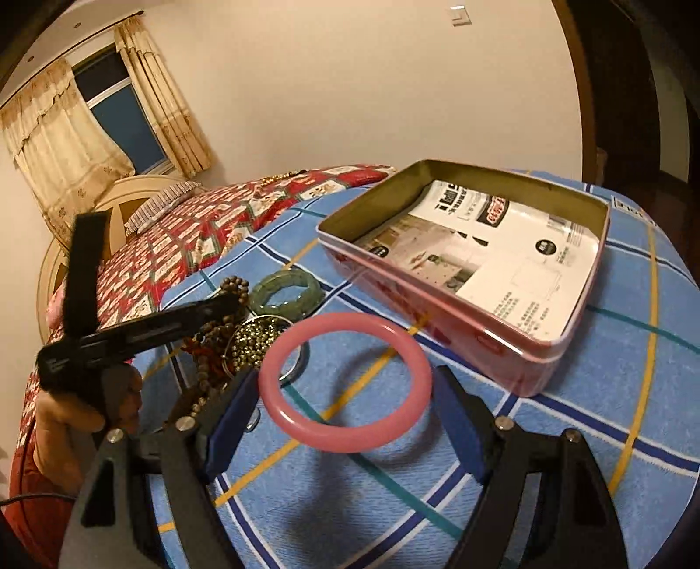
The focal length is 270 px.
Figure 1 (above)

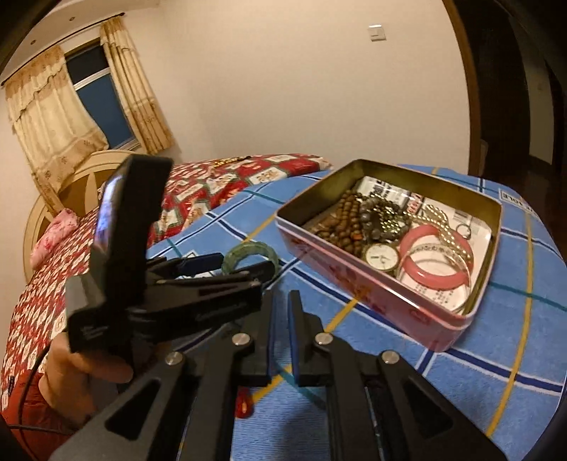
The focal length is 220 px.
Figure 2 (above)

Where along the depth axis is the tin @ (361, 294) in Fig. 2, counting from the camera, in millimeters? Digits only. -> 153
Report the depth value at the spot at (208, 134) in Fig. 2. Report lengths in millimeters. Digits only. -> 2089
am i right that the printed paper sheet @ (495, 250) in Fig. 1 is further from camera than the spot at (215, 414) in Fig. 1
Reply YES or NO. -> YES
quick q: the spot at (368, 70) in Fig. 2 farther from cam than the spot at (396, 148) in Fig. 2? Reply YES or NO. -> NO
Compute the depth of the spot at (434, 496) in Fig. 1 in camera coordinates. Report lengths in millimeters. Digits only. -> 89
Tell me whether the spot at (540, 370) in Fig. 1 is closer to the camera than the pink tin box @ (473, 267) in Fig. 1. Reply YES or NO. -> YES
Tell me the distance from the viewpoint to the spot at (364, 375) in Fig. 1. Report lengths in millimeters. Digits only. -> 153
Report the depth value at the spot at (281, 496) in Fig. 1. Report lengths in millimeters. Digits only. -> 109
